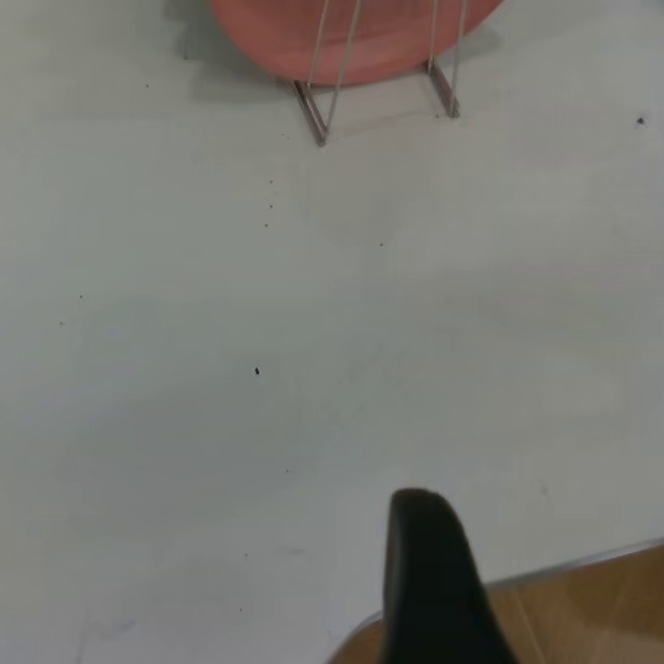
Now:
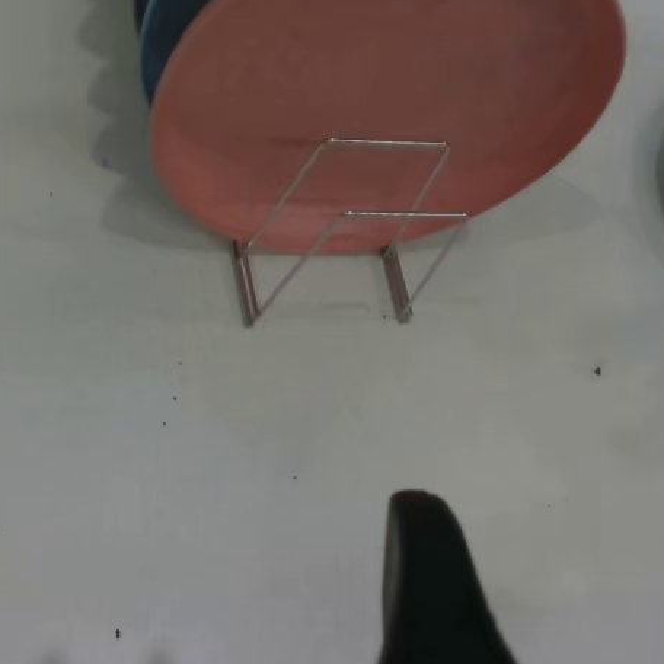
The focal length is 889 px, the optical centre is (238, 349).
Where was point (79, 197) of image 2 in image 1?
[171, 83]
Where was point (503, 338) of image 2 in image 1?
[540, 112]
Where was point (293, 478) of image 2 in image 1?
[382, 240]
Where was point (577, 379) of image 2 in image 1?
[611, 129]
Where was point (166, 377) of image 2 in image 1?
[265, 191]
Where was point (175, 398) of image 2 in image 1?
[275, 203]
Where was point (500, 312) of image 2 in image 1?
[533, 95]
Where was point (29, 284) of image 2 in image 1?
[147, 148]
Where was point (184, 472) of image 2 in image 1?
[293, 251]
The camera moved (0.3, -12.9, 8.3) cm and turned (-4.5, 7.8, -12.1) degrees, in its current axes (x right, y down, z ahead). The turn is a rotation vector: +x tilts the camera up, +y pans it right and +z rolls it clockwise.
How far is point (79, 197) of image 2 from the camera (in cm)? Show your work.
Match in image 1: (171, 83)
Lens distortion: small
With the camera's turn undone = (171, 83) rotated by (4.5, -7.8, 12.1) degrees = (112, -21)
Parallax in y = -21 - 197 = -218 px
Pixels from centre = -21 - 349 = -370 px
Depth = (focal length * move down - pixels from centre * move ahead) / parallax = (889 * (-12.9) - (-370) * 8.3) / (-218) = (-11468.1 - (-3071)) / (-218) = -8397.1 / (-218) = 38.5 cm
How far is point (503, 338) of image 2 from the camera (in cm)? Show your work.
Match in image 1: (540, 112)
Lens distortion: small
With the camera's turn undone = (540, 112) rotated by (4.5, -7.8, 12.1) degrees = (465, 102)
Parallax in y = 102 - 338 = -236 px
Pixels from centre = 102 - 349 = -247 px
Depth = (focal length * move down - pixels from centre * move ahead) / parallax = (889 * (-12.9) - (-247) * 8.3) / (-236) = (-11468.1 - (-2050.1)) / (-236) = -9418 / (-236) = 39.9 cm
